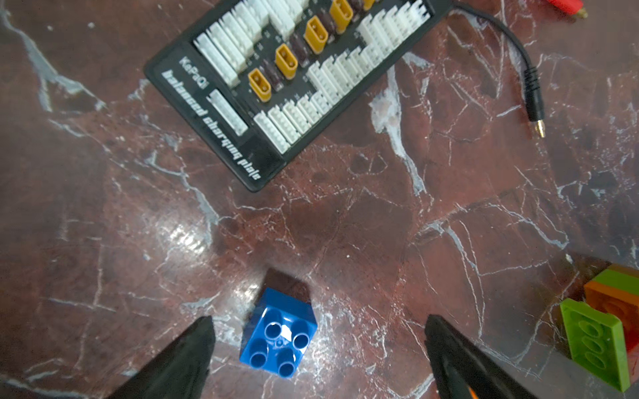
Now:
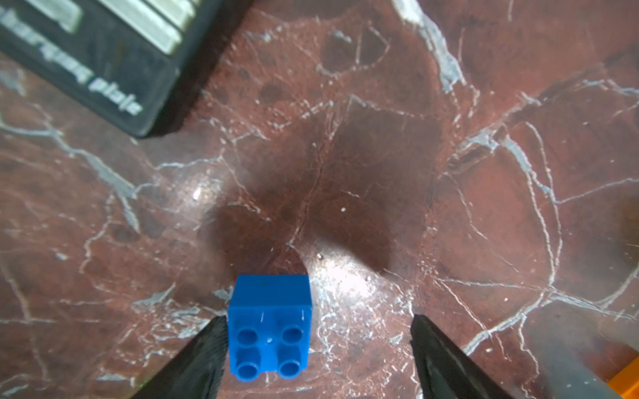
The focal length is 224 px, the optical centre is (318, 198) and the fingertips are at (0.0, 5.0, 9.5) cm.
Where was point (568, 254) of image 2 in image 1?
[489, 314]
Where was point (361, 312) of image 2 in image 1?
[348, 340]
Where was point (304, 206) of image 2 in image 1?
[323, 249]
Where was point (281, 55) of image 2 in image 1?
[329, 159]
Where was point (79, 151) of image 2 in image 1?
[193, 188]
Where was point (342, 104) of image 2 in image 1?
[358, 191]
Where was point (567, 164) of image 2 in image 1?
[484, 250]
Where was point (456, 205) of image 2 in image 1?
[418, 266]
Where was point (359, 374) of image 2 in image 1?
out of view
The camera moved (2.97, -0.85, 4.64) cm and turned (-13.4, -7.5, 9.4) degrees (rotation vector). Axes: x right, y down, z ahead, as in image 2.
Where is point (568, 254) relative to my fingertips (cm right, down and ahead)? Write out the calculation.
Match in image 1: (489, 314)
Lens distortion: small
Without the rotation = (489, 314) rotated by (13.4, 7.5, -9.4) degrees = (538, 232)
Disparity in x = 538 - 568 = -30 px
Pixels from centre = 538 - 318 = 220 px
Depth = (focal length * move right - pixels from centre * move ahead) / disparity = (224 * 2.97 - 220 * 4.64) / (-30) = (665.28 - 1020.8) / (-30) = -355.52 / (-30) = 11.9 cm
Right of the camera: about 13.3 cm
Down from the camera: about 2.7 cm
Offset = (right, down, depth) - fingertips = (13.3, 2.7, 11.9) - (0.0, 5.0, 9.5) = (13.3, -2.3, 2.4) cm
Is that point where the fingertips would close? no
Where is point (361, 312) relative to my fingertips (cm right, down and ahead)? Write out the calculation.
Match in image 1: (348, 340)
Lens distortion: small, but non-square pixels can throw off triangulation
Depth by eye: about 11.5 cm
Right of the camera: about 2.2 cm
Down from the camera: about 5.5 cm
Offset = (right, down, depth) - fingertips = (2.2, 5.5, 11.5) - (0.0, 5.0, 9.5) = (2.2, 0.5, 2.0) cm
Is that point where the fingertips would close? no
